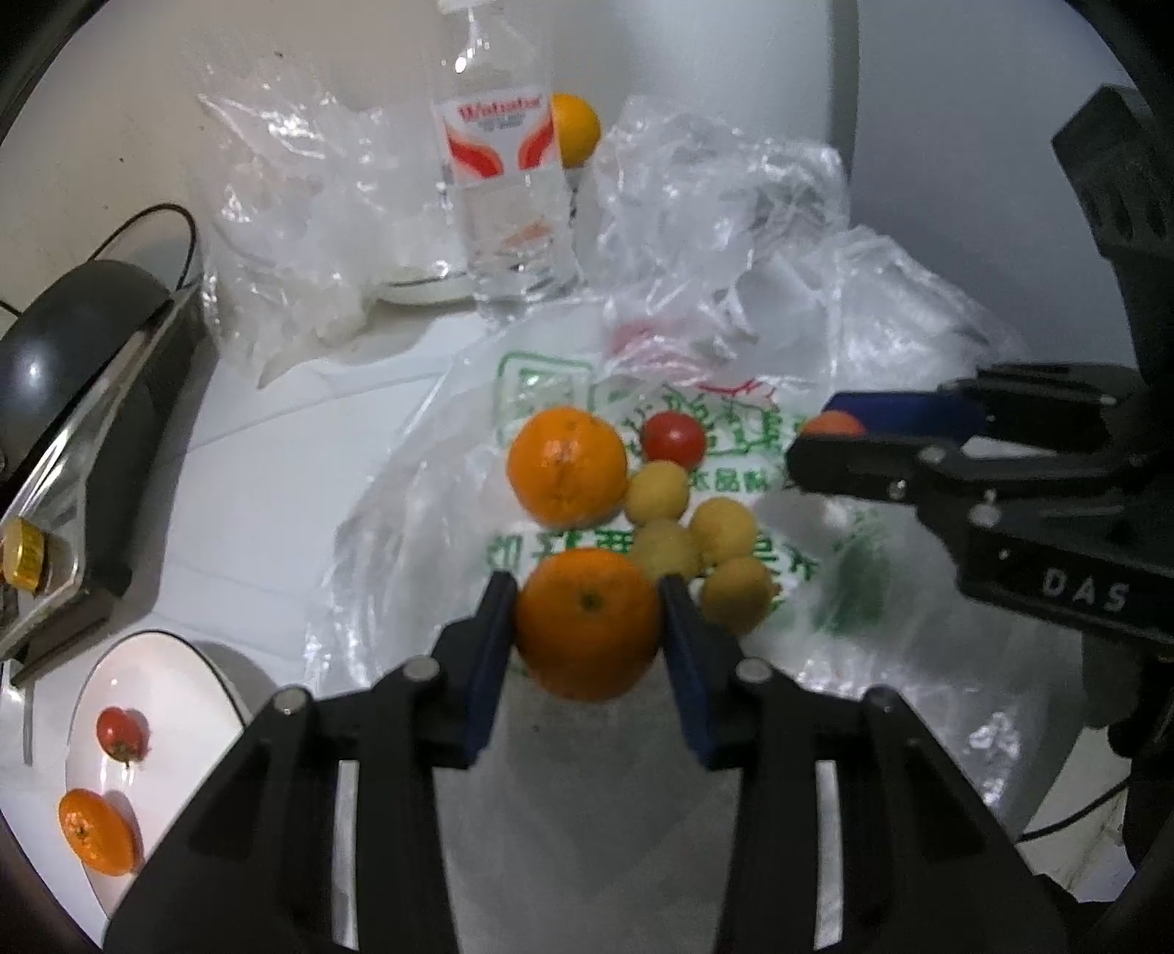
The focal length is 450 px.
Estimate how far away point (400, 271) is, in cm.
27.3
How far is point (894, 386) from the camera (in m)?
0.184
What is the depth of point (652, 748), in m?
0.120
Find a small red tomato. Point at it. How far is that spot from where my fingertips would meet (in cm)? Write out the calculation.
Where the fingertips would meet: at (582, 591), depth ≈ 13.1 cm
Small red tomato: at (670, 435), depth ≈ 18.0 cm
Forward = object depth - fingertip depth = 18.0 - 13.1 = 4.9 cm
Right of the fingertips ≈ 3.6 cm
Down from the fingertips ≈ -5.0 cm
Total distance = sqrt(forward^2 + right^2 + down^2) = sqrt(4.9^2 + 3.6^2 + (-5.0)^2) = 7.9 cm
